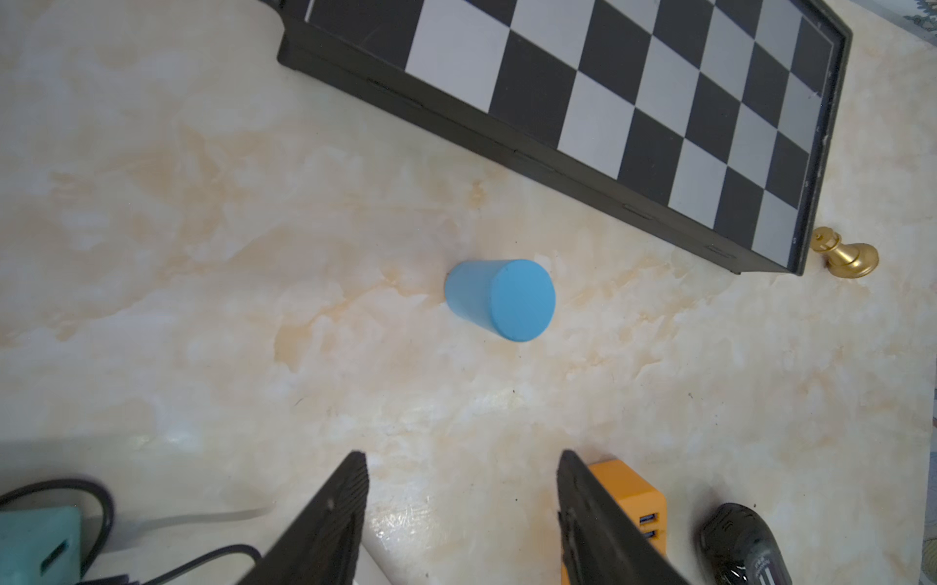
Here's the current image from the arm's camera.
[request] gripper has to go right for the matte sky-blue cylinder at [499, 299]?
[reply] Yes
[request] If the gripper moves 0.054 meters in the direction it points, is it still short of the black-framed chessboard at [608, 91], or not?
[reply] Yes
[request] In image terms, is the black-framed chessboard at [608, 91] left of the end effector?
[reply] No
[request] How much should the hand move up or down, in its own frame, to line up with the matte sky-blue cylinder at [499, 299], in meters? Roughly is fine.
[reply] The up/down offset of the matte sky-blue cylinder at [499, 299] from the tool axis, in the end effector's frame, is 0.03 meters up.
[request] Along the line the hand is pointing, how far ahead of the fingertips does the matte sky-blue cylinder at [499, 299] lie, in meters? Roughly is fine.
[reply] The matte sky-blue cylinder at [499, 299]: 0.04 meters.
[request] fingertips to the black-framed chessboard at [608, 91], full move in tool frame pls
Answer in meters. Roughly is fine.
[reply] It's 0.07 meters to the right, 0.09 meters up and 0.12 meters forward.
